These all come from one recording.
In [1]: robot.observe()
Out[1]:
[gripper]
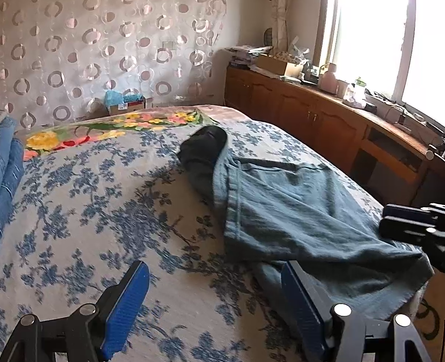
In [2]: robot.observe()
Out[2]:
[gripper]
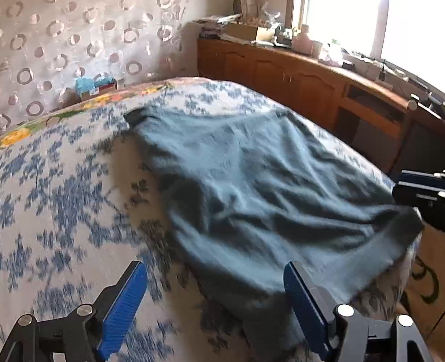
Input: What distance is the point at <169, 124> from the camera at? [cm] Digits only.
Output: 25.6
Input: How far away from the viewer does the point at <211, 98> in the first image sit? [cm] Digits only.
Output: 213.5
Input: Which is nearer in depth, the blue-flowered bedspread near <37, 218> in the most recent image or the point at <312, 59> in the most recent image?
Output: blue-flowered bedspread near <37, 218> in the most recent image
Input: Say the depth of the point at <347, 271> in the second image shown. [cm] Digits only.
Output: 13.1
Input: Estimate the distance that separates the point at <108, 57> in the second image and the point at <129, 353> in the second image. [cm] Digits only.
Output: 202.8
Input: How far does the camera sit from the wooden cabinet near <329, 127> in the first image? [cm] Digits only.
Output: 130.7
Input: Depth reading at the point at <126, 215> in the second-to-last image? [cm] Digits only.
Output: 22.5
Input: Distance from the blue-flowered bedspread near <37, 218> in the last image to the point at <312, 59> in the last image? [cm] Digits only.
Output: 156.3
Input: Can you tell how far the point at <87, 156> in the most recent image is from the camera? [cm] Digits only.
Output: 23.9
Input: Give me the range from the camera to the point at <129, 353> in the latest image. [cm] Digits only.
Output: 9.4
